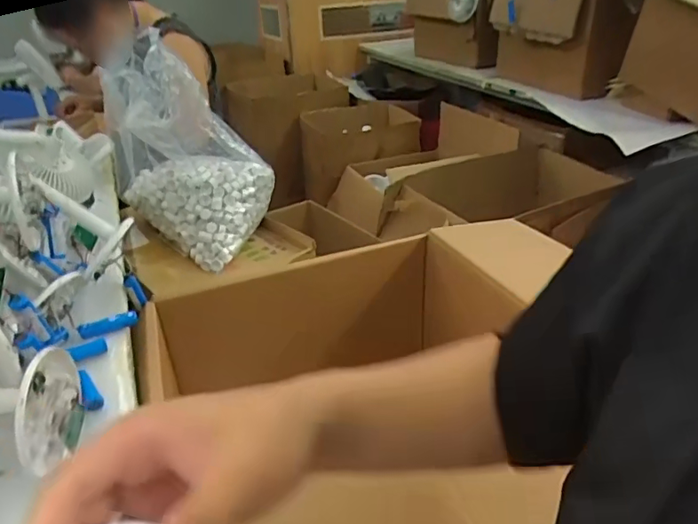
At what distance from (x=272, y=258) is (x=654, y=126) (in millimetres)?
978

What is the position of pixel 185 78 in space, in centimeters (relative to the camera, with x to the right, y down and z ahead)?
(-32.8, -36.7, 104.6)

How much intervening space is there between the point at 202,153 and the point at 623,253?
92.6cm

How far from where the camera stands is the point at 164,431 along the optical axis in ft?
0.74

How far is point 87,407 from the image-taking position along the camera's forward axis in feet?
1.70

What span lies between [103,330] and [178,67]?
65.6 cm

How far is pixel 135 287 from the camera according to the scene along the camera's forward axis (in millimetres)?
751

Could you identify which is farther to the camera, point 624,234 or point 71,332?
point 71,332

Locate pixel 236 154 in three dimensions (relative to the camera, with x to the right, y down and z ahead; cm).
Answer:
(-23.1, -22.2, 107.4)

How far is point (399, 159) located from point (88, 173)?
1.29m

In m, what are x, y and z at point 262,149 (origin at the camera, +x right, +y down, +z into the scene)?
(-0.446, -0.578, 2.689)

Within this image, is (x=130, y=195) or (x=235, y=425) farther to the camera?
(x=130, y=195)

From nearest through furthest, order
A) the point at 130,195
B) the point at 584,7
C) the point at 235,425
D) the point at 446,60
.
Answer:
the point at 235,425 → the point at 130,195 → the point at 584,7 → the point at 446,60

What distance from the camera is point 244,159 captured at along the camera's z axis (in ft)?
3.53

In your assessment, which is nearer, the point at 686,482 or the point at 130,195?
the point at 686,482

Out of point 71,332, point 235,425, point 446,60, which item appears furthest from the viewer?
point 446,60

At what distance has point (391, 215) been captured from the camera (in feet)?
5.21

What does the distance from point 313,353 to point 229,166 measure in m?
0.40

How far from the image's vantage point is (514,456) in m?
0.38

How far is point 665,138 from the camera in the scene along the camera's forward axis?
4.062 feet

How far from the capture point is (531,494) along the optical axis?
432mm

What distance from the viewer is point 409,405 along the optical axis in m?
0.35

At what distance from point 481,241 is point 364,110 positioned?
194.5 centimetres
